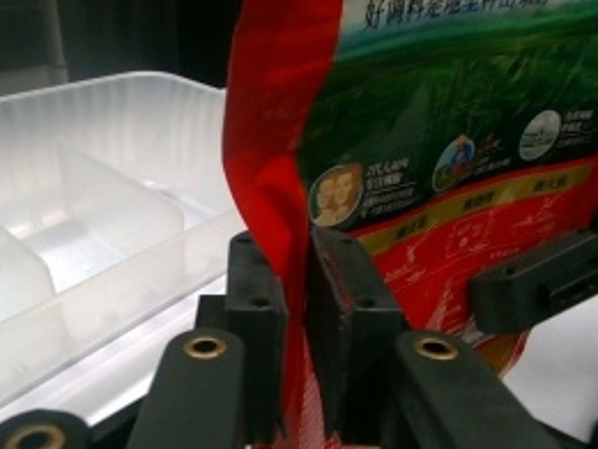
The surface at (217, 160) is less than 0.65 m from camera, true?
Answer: yep
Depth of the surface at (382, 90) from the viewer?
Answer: Depth: 0.11 m.
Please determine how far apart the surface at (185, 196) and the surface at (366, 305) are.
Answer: ~0.33 m
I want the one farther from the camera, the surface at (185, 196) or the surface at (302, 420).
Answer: The surface at (185, 196) sits farther back.
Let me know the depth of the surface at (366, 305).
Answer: 0.08 m, roughly.
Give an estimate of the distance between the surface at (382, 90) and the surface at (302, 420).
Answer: 0.08 m
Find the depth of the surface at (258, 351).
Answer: Maybe 0.08 m.
